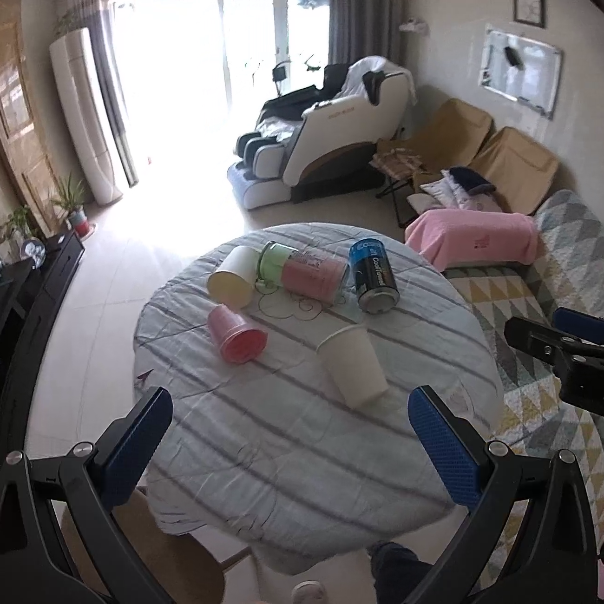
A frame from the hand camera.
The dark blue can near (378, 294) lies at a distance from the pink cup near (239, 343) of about 20.7 centimetres.
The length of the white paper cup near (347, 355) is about 9.2 centimetres.
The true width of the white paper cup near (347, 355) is 5.9 centimetres.
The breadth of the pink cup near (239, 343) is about 5.5 centimetres.
